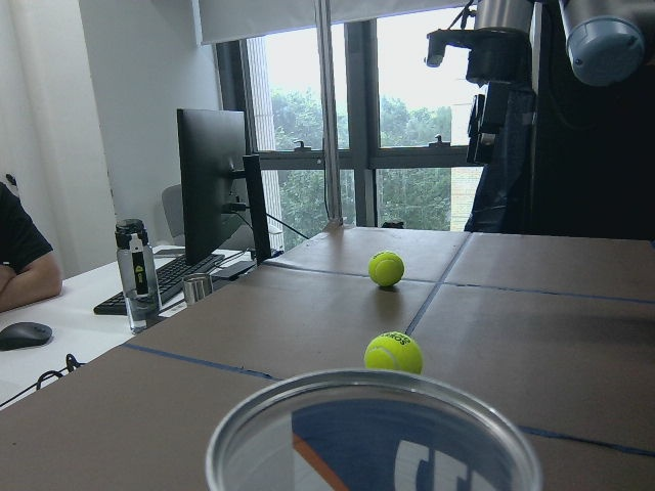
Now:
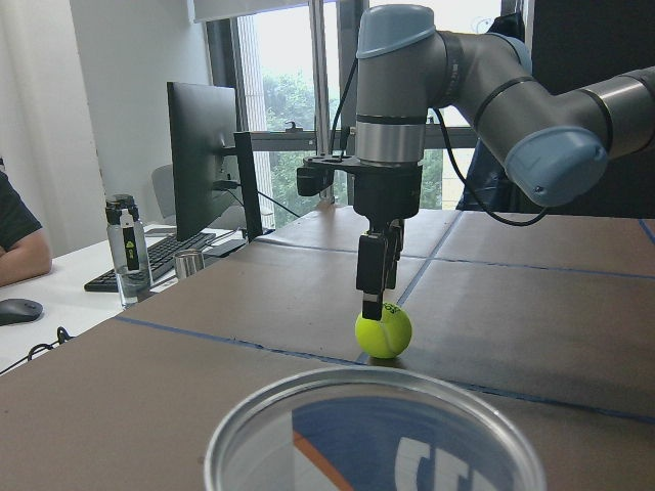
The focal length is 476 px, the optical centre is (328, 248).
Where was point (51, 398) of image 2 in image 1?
[59, 430]
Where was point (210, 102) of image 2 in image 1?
[219, 127]
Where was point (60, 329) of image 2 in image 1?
[69, 356]
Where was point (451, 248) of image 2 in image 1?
[461, 271]
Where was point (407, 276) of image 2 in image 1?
[417, 302]
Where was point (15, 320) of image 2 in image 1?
[24, 344]
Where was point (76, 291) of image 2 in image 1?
[85, 313]
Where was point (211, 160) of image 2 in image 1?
[220, 183]
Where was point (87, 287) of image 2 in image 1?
[96, 310]
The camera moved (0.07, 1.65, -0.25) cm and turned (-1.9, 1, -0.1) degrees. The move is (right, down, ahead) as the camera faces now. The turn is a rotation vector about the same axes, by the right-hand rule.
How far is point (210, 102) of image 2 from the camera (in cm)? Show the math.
Match in image 1: (219, 127)
Lens distortion: small
Without the rotation = (219, 127) rotated by (1.9, -1, 0.1) degrees = (209, 109)
Parallax in y = 109 - 102 = 7 px, too small to triangulate
Depth: about 110.6 cm
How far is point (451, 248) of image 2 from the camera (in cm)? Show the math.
Match in image 1: (461, 271)
Lens distortion: small
Without the rotation = (461, 271) rotated by (1.9, -1, 0.1) degrees = (452, 255)
Parallax in y = 255 - 248 = 7 px, too small to triangulate
Depth: about 96.7 cm
